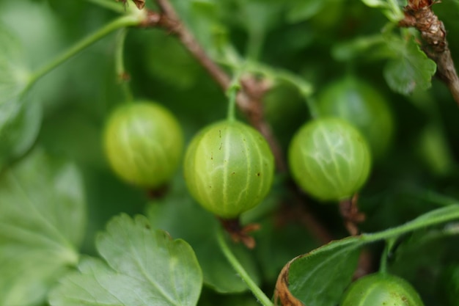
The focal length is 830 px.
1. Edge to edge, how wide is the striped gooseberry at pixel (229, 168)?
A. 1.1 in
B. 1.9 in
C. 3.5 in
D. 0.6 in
D. 0.6 in
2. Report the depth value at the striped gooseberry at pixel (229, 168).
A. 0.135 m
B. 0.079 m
A. 0.135 m
